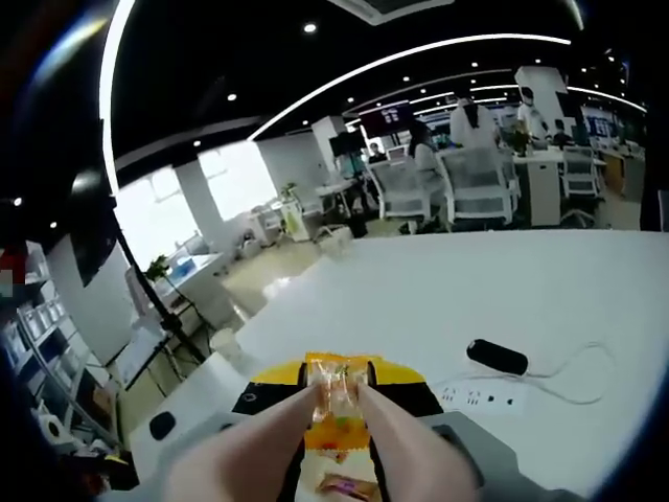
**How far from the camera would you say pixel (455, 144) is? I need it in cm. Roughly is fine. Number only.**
157

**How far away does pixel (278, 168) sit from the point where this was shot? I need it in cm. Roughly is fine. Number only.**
514

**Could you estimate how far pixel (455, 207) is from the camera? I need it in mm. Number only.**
1441

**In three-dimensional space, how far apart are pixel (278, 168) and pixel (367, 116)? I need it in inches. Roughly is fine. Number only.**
142

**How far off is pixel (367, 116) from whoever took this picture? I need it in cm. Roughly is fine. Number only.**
212

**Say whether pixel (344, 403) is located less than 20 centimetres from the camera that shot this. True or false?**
true

